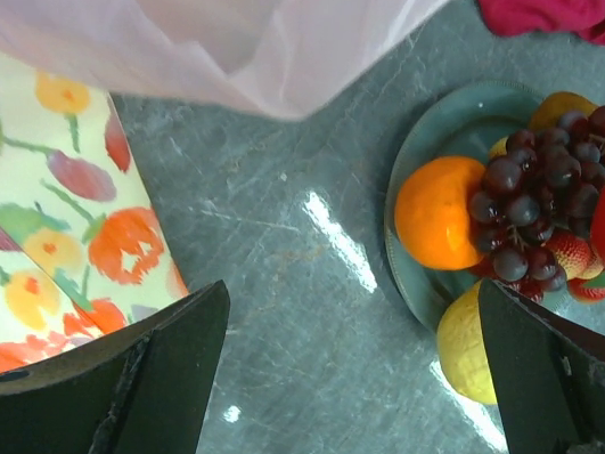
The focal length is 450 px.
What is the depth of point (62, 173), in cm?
22.7
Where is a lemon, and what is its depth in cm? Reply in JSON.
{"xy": [463, 359], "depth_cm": 30.5}
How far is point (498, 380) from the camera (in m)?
0.130
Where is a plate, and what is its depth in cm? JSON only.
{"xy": [481, 113], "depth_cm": 35.8}
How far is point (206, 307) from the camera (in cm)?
12.6
